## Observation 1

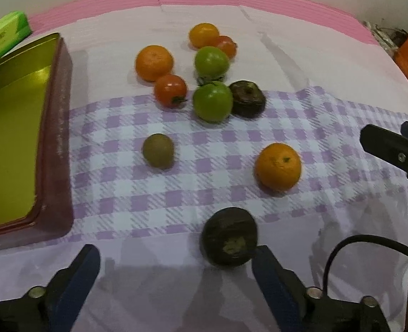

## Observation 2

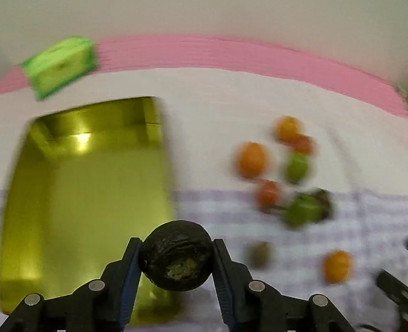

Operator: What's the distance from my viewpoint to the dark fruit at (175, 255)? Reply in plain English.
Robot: It's about 9.9 cm away.
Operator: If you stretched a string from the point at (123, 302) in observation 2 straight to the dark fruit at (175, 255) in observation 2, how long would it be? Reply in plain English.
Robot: About 3.8 cm.
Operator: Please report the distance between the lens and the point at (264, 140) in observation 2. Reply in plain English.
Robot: Roughly 28.9 cm from the viewpoint.
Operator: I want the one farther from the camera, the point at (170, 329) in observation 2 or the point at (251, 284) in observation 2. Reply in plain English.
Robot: The point at (170, 329) in observation 2 is further away.
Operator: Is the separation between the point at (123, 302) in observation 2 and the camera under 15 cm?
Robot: yes
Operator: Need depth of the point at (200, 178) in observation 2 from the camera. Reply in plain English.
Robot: It's 24.5 cm away.
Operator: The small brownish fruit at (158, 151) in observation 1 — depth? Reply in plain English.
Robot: Around 15.6 cm.
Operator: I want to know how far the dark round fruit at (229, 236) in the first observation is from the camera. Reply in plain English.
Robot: It's 12.8 cm away.
